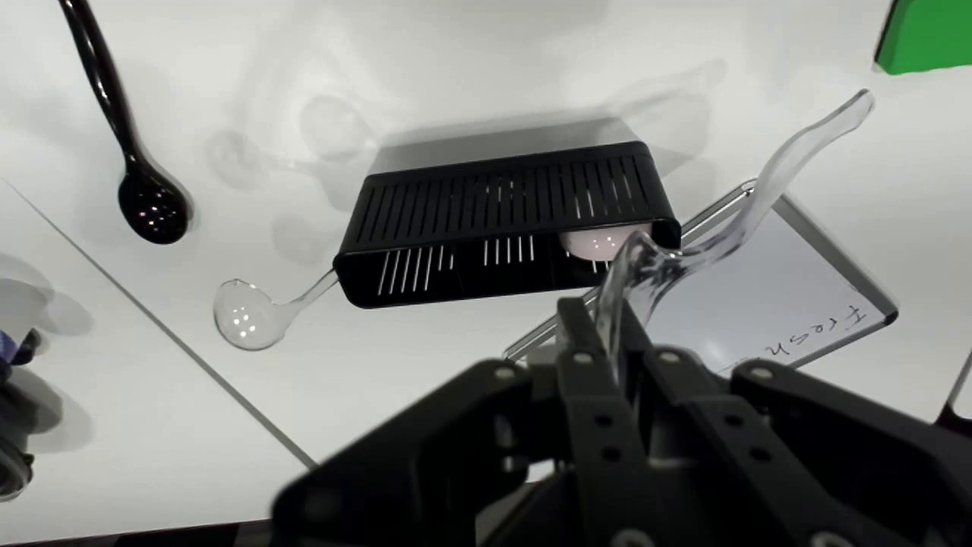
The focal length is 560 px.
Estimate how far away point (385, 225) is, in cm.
42.1
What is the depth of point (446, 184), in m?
0.45
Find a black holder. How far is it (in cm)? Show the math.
Position in the image: (457, 226)
Edge pixels: (341, 248), (669, 206)
Size in the image = √((669 − 341)² + (248 − 206)²) = 331 px
Actual size ≈ 23.7 cm
Distance = focal length × actual size / size in the image = 560 × 23.7 / 331 = 40.1 cm
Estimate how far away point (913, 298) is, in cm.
60.9
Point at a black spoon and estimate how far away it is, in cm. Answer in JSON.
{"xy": [153, 202], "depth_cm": 51.2}
